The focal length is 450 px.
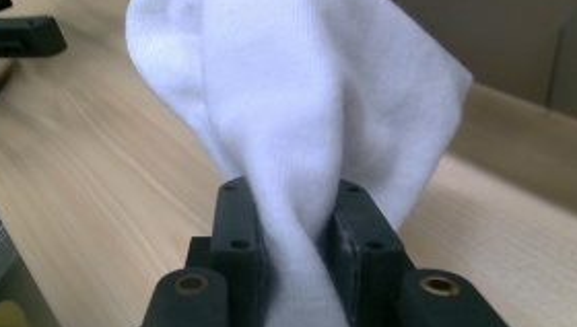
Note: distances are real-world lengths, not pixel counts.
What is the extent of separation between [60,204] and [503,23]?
236mm

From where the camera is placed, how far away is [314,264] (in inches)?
3.26

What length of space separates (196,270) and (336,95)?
43mm

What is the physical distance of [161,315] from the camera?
0.060 meters

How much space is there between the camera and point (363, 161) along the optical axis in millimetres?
114

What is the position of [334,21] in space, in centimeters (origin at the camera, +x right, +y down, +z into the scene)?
(0.9, -2.9, 9.4)

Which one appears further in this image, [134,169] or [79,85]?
[79,85]

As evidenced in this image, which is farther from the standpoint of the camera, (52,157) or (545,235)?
(52,157)

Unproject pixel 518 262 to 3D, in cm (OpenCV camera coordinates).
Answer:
(7.7, 3.3, 15.6)

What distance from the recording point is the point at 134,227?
22.3cm

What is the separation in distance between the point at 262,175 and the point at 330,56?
27mm

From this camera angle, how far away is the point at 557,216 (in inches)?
6.22

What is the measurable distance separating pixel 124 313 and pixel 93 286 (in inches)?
1.04

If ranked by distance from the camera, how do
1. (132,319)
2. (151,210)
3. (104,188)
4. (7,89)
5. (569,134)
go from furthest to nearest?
(7,89) > (104,188) > (151,210) > (132,319) > (569,134)

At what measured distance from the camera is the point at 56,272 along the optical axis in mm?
229

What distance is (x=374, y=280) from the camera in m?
0.077

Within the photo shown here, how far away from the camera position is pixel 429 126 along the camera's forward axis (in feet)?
0.380

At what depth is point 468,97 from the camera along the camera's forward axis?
0.188 m

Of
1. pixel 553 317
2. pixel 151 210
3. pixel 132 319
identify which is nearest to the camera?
pixel 553 317

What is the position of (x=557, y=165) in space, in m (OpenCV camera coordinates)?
(0.094, 0.001, 0.165)

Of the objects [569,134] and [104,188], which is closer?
[569,134]

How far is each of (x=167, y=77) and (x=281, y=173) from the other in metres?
0.041
